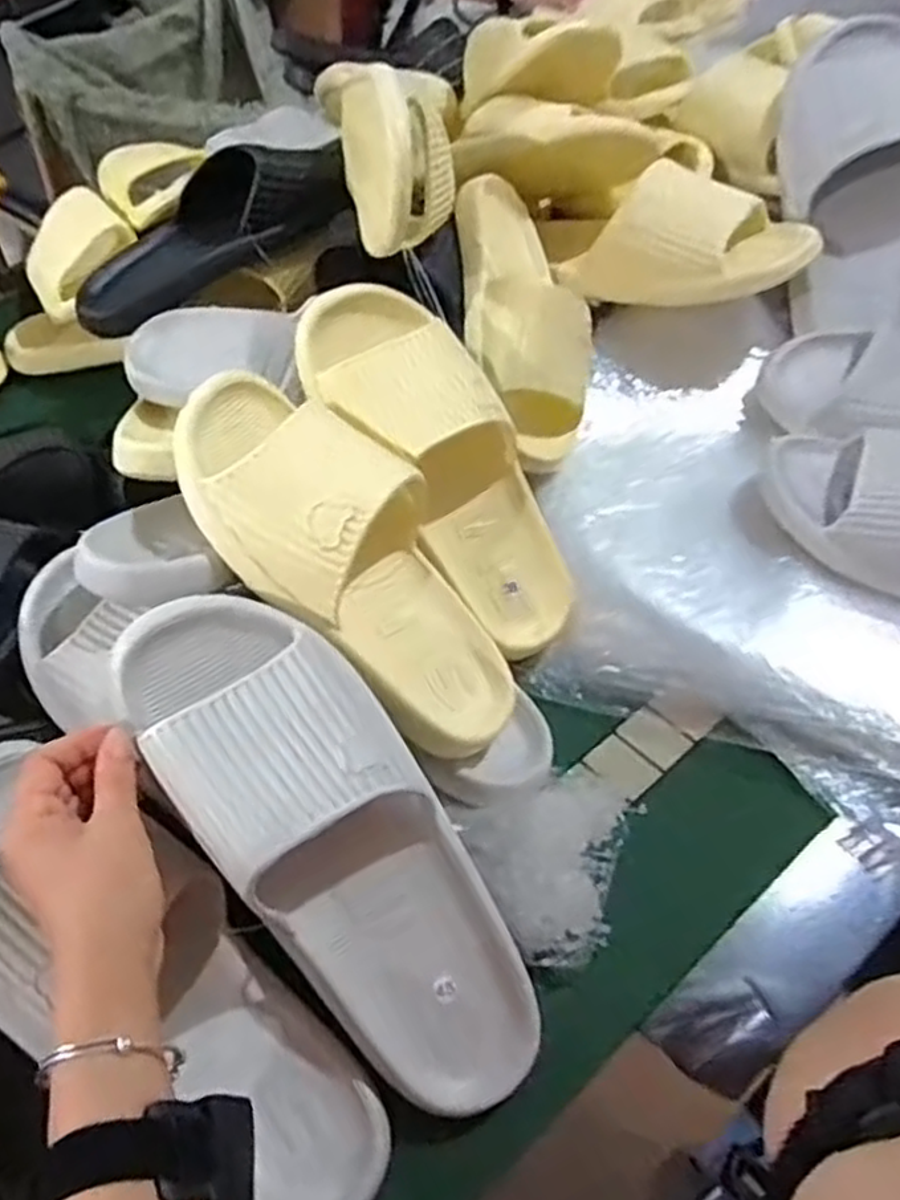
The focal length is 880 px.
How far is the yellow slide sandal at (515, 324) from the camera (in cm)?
65.7
